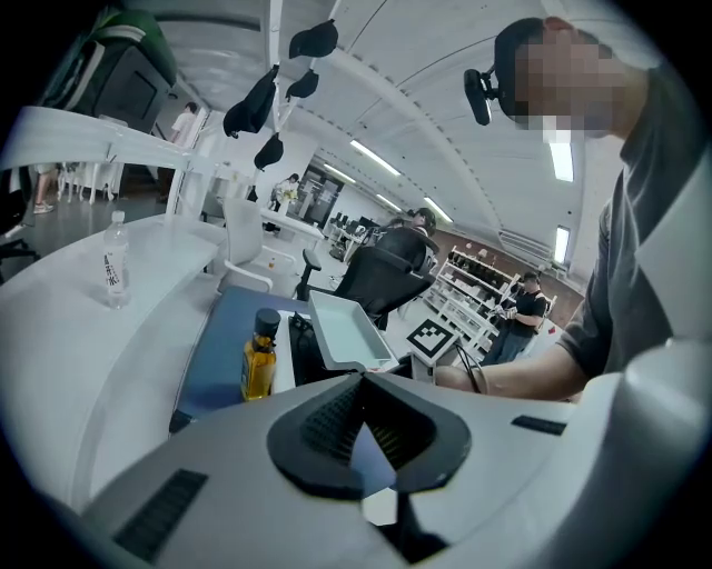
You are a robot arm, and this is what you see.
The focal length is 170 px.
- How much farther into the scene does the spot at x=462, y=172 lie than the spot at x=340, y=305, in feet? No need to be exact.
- The spot at x=462, y=172 is farther by 5 feet.
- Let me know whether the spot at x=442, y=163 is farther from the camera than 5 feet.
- Yes
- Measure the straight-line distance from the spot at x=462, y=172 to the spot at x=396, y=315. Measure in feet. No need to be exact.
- It's about 9 feet.
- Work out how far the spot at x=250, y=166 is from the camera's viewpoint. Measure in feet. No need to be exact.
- It's roughly 10 feet from the lens.
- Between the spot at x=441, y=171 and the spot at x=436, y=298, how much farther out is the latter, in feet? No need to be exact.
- About 5 feet further away.
